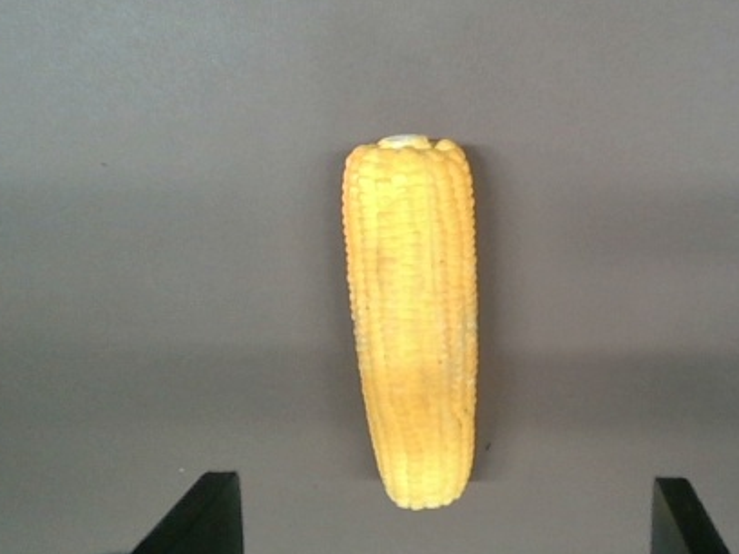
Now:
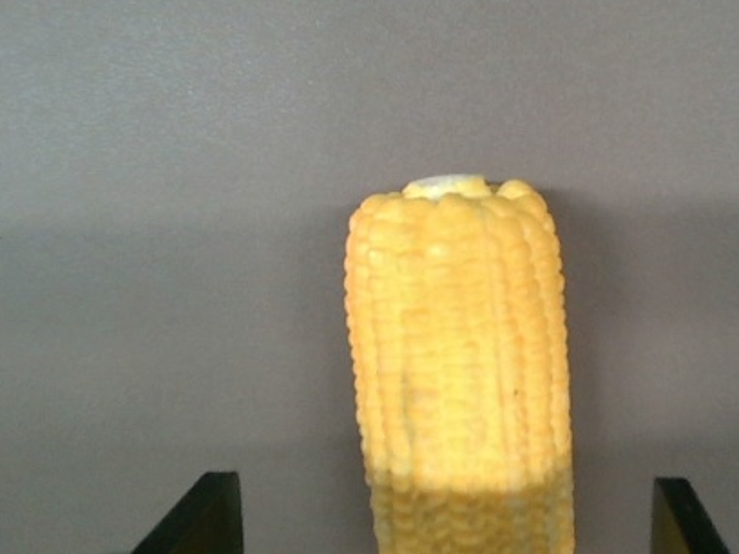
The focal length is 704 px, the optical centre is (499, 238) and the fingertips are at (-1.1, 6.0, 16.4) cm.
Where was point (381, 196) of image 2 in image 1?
[365, 146]
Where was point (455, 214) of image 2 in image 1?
[410, 159]
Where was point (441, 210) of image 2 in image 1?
[401, 157]
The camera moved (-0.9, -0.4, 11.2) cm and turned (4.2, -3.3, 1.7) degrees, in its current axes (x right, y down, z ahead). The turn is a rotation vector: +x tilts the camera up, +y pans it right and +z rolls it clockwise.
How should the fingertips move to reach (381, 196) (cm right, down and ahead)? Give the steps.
In image 1: (365, 146)
Lens distortion: small
Corrected for the turn = (365, 146) rotated by (-4.2, 3.3, -1.7) degrees = (406, 202)
Disparity in x = 406 - 381 = 25 px
Pixels from centre = 406 - 499 = -93 px
Depth = (focal length * move right - pixels from centre * move ahead) / disparity = (704 * (-0.9) - (-93) * 11.2) / 25 = (-633.6 - (-1041.6)) / 25 = 408 / 25 = 16.3 cm
Right of the camera = (x - centre x) * depth / focal length = (381 - 499) * 16.3 / 704 = -2.7 cm
Down from the camera = (y - centre y) * depth / focal length = (196 - 238) * 16.3 / 704 = -1.0 cm
From the fingertips = (right, down, depth) - fingertips = (-2.7, -1.0, 16.3) - (-1.1, 6.0, 16.4) = (-1.6, -7.0, -0.1) cm
Between the fingers? no
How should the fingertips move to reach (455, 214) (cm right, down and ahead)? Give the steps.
In image 1: (410, 159)
Lens distortion: small
Corrected for the turn = (410, 159) rotated by (-4.2, 3.3, -1.7) degrees = (450, 213)
Disparity in x = 450 - 455 = -5 px, too small to triangulate
Depth by eye ~ 15.2 cm
Right of the camera = (x - centre x) * depth / focal length = (455 - 499) * 15.2 / 704 = -0.9 cm
Down from the camera = (y - centre y) * depth / focal length = (214 - 238) * 15.2 / 704 = -0.5 cm
From the fingertips = (right, down, depth) - fingertips = (-0.9, -0.5, 15.2) - (-1.1, 6.0, 16.4) = (0.2, -6.5, -1.2) cm
Between the fingers? no
